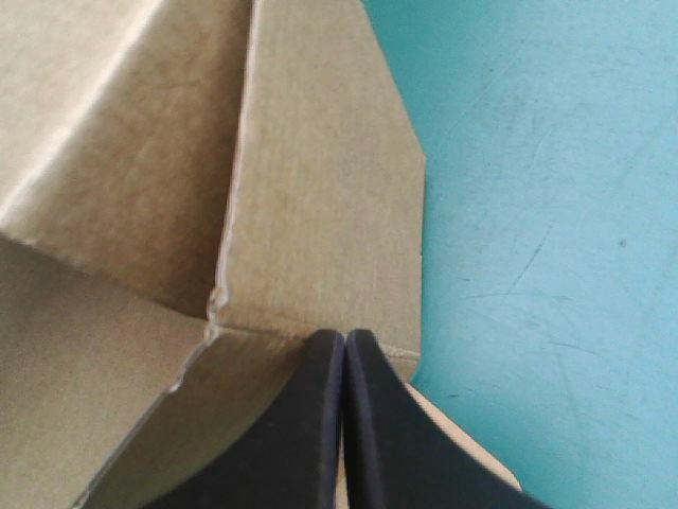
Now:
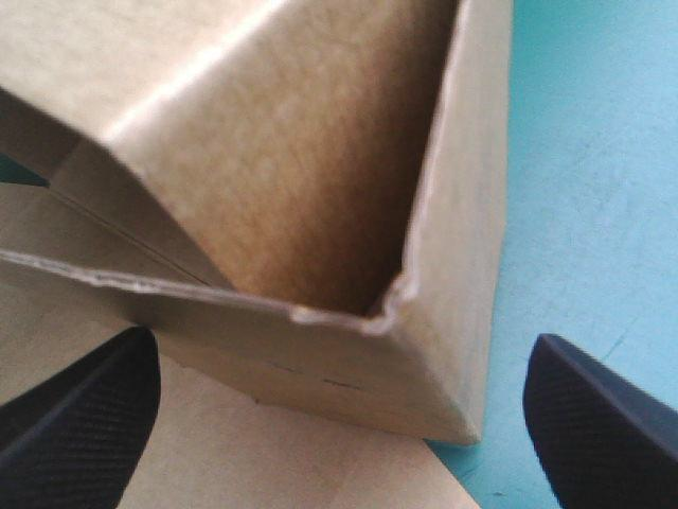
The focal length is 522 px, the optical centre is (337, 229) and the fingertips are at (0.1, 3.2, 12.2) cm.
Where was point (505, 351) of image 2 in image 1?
[442, 275]
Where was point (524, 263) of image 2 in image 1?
[450, 193]
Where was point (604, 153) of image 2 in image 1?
[507, 74]
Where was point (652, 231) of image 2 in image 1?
[556, 144]
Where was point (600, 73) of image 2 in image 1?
out of view
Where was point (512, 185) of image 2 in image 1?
[428, 121]
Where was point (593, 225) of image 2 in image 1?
[505, 147]
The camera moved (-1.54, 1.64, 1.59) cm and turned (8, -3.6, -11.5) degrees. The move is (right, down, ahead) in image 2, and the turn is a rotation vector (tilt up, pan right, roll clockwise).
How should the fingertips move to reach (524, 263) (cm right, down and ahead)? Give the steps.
Match in image 1: (450, 193)
Lens distortion: small
With the camera's turn undone = (450, 193) rotated by (-8, 3.6, 11.5) degrees = (483, 293)
Shift in x = 483 - 524 = -41 px
Pixels from centre = 483 - 337 = 146 px
Depth = (focal length * move right - pixels from centre * move ahead) / shift = (522 * (-1.54) - 146 * 1.59) / (-41) = (-803.88 - 232.14) / (-41) = -1036.02 / (-41) = 25.3 cm
Right of the camera = (x - centre x) * depth / focal length = (524 - 337) * 25.3 / 522 = 9.1 cm
Down from the camera = (y - centre y) * depth / focal length = (263 - 229) * 25.3 / 522 = 1.6 cm
From the fingertips = (right, down, depth) - fingertips = (9.1, 1.6, 25.3) - (0.1, 3.2, 12.2) = (9.0, -1.6, 13.1) cm
Between the fingers? no
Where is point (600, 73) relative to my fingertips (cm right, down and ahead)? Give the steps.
Match in image 1: out of view, so can't triangulate
Depth ~ 29.1 cm
Right of the camera ~ 14.5 cm
Down from the camera ~ -8.6 cm
From the fingertips = (right, down, depth) - fingertips = (14.5, -8.6, 29.1) - (0.1, 3.2, 12.2) = (14.4, -11.8, 16.9) cm
Between the fingers? no
